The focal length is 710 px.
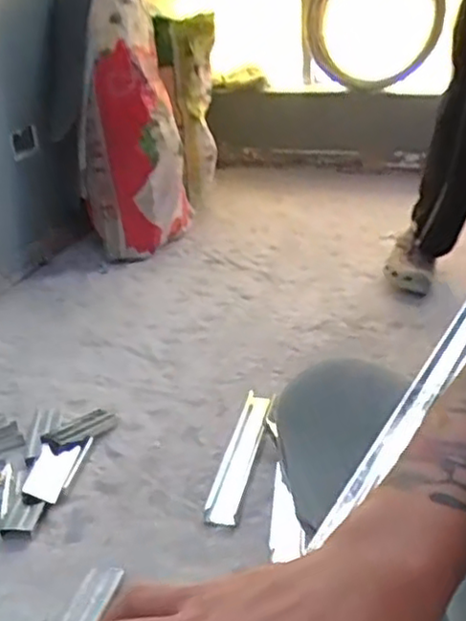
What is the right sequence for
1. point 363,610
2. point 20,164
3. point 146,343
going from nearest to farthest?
point 363,610 → point 146,343 → point 20,164

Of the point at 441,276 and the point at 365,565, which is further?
the point at 441,276

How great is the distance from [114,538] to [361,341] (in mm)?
714

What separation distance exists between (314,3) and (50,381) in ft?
4.975

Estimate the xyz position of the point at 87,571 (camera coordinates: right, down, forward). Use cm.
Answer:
(-19.4, 34.8, 91.5)

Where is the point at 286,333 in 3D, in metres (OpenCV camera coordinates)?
(0.112, 0.049, 1.479)

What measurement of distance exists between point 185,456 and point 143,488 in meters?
0.096

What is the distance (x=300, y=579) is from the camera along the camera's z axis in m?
0.280

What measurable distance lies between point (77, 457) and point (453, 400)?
895 millimetres

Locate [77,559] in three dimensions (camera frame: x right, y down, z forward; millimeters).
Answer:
(-211, 338, 937)

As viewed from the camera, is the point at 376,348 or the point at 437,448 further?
the point at 376,348

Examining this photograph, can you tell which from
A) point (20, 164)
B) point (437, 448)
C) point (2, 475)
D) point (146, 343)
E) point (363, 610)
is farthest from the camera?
point (20, 164)

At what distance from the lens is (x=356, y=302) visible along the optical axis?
63.34 inches

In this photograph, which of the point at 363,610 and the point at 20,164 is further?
the point at 20,164

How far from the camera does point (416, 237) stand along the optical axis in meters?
1.597

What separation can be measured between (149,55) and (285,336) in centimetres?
79.4

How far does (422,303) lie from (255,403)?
55.1cm

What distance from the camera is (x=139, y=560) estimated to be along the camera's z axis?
3.092 feet

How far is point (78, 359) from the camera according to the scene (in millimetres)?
1434

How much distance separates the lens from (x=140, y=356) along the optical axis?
1437 millimetres

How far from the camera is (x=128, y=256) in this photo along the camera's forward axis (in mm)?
1864

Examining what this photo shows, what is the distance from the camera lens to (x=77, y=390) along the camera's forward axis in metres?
1.349

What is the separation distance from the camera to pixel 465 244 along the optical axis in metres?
1.667
